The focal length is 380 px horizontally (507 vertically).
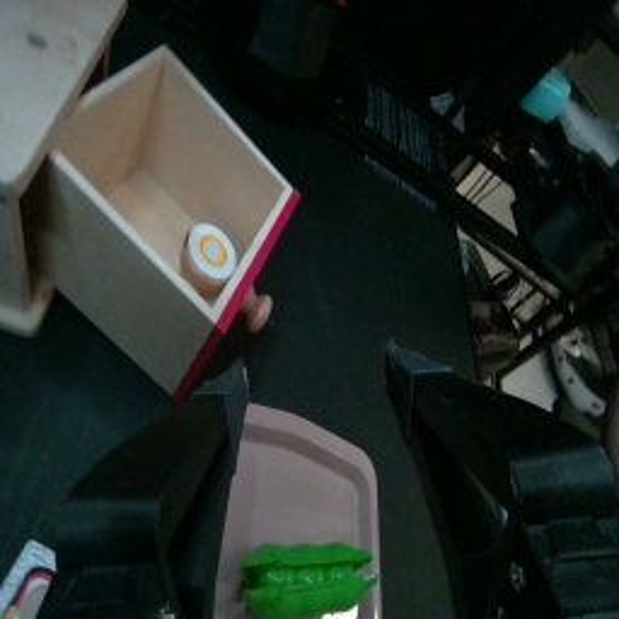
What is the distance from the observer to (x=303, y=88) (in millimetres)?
476

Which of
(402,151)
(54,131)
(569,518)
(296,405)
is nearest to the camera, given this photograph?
(569,518)

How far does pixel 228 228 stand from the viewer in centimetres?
31.8

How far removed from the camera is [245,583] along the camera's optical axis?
23.0 centimetres

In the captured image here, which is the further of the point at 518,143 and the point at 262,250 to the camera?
the point at 518,143

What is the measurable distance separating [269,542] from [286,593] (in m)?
0.041

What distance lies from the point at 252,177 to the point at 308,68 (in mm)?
232

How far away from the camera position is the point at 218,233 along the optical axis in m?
0.308

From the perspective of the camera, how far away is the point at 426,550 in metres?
0.318

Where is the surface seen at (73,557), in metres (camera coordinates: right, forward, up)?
(-0.043, 0.068, -0.033)

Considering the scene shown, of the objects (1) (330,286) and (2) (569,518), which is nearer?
(2) (569,518)

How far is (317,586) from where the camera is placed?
0.234 meters

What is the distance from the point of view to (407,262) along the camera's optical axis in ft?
1.522

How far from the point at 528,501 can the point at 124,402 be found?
248 mm

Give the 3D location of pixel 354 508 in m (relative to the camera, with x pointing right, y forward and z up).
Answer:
(0.035, 0.301, -0.117)

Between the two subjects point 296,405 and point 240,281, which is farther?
point 296,405

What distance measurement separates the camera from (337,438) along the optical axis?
0.310 metres

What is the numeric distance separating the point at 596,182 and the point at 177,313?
25.85 inches

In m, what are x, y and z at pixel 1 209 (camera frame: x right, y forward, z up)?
(-0.152, 0.184, 0.038)

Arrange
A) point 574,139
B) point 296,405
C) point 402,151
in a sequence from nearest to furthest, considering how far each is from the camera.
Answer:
1. point 296,405
2. point 402,151
3. point 574,139

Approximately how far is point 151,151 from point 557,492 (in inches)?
12.55

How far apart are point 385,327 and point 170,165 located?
0.782ft

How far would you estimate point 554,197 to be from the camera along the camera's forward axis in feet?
1.982
